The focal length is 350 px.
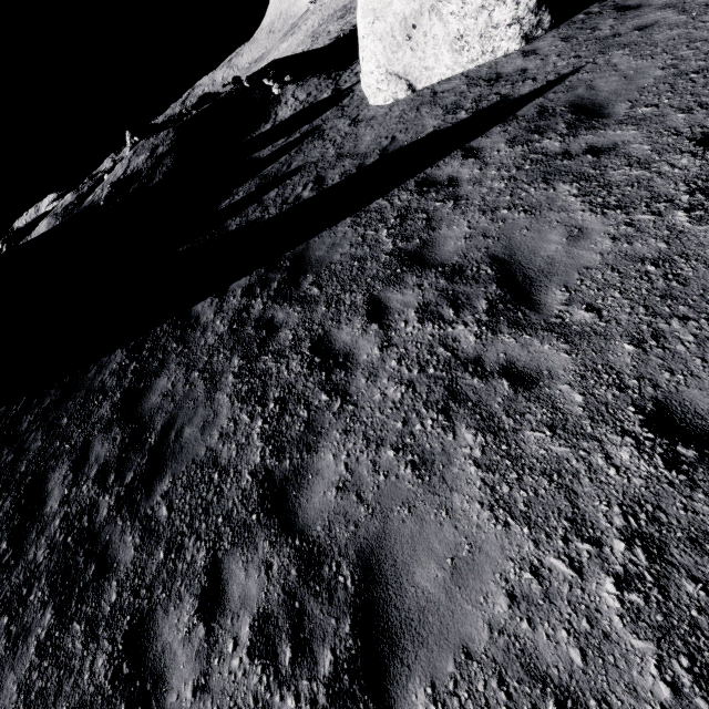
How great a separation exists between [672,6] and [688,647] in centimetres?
1060

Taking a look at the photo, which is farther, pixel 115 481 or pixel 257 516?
pixel 115 481

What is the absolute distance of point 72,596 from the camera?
466 cm

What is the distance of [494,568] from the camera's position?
9.68 ft

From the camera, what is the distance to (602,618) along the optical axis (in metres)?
2.51

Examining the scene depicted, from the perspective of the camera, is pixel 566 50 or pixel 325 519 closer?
pixel 325 519

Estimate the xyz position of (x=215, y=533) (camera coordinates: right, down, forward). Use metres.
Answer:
(-1.71, 2.19, 4.35)

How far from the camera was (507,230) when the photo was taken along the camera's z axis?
520 cm

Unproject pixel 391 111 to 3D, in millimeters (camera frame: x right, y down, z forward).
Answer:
(1081, -7084, 10328)

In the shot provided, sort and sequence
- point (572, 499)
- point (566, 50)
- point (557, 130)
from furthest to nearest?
point (566, 50), point (557, 130), point (572, 499)

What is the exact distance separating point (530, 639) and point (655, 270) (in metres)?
3.79

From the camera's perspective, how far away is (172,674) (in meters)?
3.61

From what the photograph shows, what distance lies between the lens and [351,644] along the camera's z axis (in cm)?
308

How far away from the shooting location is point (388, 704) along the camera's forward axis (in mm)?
2752

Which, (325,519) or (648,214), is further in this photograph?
(648,214)

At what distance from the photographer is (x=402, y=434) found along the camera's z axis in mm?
4031

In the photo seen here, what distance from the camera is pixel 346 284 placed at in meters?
6.13

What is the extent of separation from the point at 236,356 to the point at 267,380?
108 cm

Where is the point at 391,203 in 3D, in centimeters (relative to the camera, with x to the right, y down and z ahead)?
(75, -304, 714)

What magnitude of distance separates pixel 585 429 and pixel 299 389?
349 cm

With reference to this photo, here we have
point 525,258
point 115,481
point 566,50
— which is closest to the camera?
point 525,258

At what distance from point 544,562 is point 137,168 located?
23.6 meters

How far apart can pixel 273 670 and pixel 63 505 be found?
4752 millimetres
